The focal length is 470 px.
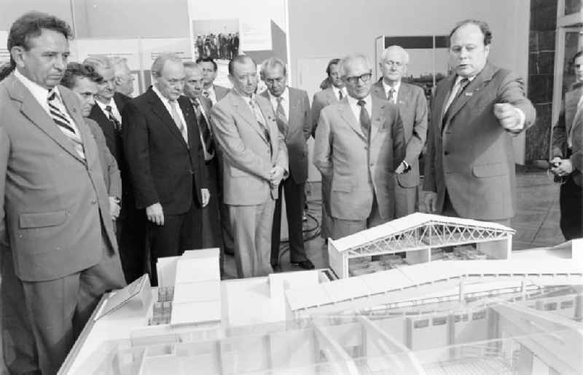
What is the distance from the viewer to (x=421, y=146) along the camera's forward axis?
3363 millimetres

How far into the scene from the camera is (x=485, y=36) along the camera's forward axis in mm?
2352

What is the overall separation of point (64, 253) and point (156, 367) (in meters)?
1.03

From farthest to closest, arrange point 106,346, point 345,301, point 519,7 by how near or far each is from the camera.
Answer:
point 519,7 > point 345,301 > point 106,346

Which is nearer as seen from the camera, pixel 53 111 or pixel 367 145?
pixel 53 111

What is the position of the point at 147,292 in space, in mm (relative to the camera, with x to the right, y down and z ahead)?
(-562, 410, 1815)

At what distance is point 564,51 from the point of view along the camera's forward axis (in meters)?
7.49

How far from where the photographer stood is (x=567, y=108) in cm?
299

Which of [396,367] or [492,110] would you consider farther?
[492,110]

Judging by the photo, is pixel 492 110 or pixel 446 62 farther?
pixel 446 62

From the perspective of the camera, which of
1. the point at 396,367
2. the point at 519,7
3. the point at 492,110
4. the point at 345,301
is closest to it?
the point at 396,367

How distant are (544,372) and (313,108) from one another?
372 centimetres

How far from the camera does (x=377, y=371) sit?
3.02ft

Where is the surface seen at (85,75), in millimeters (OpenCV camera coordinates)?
(-1089, -594, 2461)

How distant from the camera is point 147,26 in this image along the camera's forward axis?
7395 millimetres

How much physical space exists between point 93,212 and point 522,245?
3.85 meters

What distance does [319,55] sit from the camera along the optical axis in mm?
7719

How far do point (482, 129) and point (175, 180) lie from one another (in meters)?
1.77

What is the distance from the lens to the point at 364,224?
2.81m

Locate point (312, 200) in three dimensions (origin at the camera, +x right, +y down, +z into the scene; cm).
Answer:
(32, 19, 683)

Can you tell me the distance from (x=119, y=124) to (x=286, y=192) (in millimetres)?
1482

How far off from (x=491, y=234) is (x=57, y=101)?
76.3 inches

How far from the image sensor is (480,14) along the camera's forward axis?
26.2 feet
